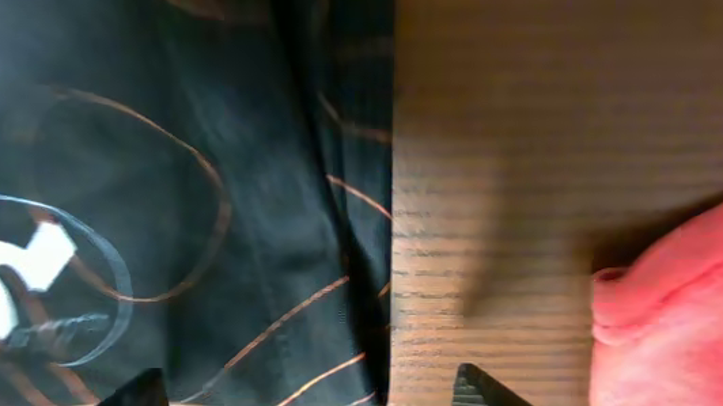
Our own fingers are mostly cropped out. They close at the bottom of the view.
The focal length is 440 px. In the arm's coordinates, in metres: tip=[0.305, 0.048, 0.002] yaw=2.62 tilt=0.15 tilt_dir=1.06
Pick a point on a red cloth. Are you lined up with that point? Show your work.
Red cloth: pixel (669, 306)
Where the gripper would land: (306, 368)
Offset right in the image ≈ 0.076 m
Offset up in the image ≈ 0.021 m
Image right, in the arm's axes = (cos(yaw), sin(yaw)) = (cos(2.62), sin(2.62)) = (-0.867, 0.498)
Image up, in the arm's axes = (-sin(yaw), cos(yaw)) = (-0.498, -0.867)
Move = offset right × image right + offset up × image up = 0.076 × (-0.867, 0.498) + 0.021 × (-0.498, -0.867) = (-0.076, 0.020) m
Goal = tip + move = (0.305, 0.048) + (-0.076, 0.020) = (0.229, 0.068) m
Length of the move = √((-0.076)² + 0.020²) = 0.079 m
Lined up (within 0.02 m)? 0.079 ≥ 0.02, so no
